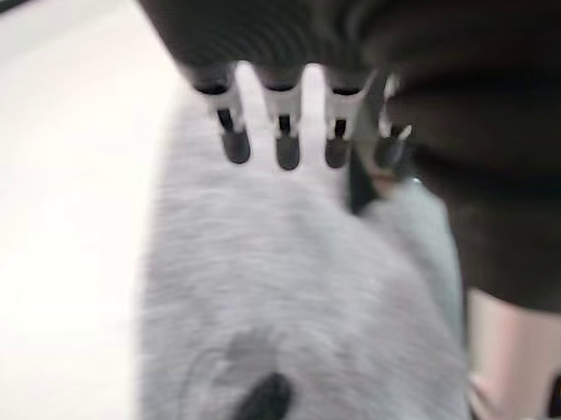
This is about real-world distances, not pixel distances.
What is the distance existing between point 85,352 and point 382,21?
2.131 feet

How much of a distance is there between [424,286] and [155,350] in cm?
47.5

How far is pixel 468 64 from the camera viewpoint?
0.043 m

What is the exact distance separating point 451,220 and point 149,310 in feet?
1.958

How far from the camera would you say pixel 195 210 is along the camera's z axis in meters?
0.657

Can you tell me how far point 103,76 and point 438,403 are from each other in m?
0.923

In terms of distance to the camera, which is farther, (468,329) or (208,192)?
(208,192)

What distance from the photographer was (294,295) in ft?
1.916

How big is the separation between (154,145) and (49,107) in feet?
0.781

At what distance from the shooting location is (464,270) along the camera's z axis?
0.221 feet

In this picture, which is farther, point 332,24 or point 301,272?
point 301,272

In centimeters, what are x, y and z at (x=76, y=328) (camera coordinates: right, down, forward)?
(-32.8, 19.4, 56.8)

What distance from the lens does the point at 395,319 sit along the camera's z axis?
56.5 cm

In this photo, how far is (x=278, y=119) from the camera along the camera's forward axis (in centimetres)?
12.7

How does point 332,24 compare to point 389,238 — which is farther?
point 389,238

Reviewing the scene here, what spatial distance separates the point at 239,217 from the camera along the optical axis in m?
0.650

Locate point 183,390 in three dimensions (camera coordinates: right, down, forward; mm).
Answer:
(-150, 281, 522)

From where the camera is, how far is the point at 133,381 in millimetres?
530

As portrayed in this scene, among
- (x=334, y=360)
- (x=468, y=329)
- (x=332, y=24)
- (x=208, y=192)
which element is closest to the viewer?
(x=332, y=24)

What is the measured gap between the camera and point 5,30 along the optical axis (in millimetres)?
859

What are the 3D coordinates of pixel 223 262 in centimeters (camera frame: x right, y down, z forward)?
(-10.1, 9.6, 61.1)

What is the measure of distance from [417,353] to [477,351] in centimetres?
50.4

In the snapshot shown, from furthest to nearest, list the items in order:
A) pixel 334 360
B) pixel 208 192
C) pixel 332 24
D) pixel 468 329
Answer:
pixel 208 192 > pixel 334 360 > pixel 468 329 > pixel 332 24
